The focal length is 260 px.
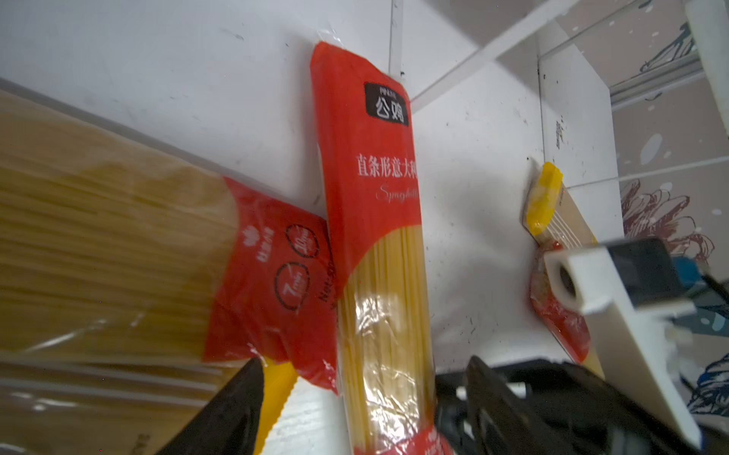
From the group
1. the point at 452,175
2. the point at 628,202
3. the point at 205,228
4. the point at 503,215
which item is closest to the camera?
the point at 205,228

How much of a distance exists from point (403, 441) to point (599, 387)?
0.114 meters

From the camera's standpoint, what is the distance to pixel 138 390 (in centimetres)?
9.7

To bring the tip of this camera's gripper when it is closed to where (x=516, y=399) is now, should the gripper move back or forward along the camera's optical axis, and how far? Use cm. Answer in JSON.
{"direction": "back", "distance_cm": 2.3}

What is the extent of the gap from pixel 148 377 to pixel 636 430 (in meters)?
0.206

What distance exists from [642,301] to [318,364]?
16.3 centimetres

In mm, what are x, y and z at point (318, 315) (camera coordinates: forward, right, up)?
(128, -22, -43)

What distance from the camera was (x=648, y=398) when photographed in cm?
12.6

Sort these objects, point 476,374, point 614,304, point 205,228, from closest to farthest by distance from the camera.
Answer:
point 476,374
point 205,228
point 614,304

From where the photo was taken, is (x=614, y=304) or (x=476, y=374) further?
(x=614, y=304)

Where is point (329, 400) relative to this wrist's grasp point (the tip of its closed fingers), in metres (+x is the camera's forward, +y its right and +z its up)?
(0.069, -0.021, -0.055)

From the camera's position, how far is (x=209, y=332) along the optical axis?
102mm

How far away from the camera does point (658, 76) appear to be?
569 millimetres

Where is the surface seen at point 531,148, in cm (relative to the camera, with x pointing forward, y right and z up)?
(35.4, 23.3, 9.5)

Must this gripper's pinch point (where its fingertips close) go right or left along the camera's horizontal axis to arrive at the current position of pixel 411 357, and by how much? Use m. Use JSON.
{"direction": "right", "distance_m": 0.029}

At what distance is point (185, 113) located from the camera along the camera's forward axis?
0.139 meters

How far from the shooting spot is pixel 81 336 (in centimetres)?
8.3

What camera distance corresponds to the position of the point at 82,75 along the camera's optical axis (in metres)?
0.119

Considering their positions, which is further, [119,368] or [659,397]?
[659,397]

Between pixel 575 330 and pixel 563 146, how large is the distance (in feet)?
0.877

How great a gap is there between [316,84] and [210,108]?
62mm

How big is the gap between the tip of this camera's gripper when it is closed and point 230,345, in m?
0.055

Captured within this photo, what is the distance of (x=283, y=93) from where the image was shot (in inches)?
6.69

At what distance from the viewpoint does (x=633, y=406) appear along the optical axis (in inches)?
5.15

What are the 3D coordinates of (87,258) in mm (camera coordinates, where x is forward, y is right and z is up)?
(86, -93, -11)

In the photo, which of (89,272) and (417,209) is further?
(417,209)

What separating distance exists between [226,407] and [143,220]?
2.82 inches
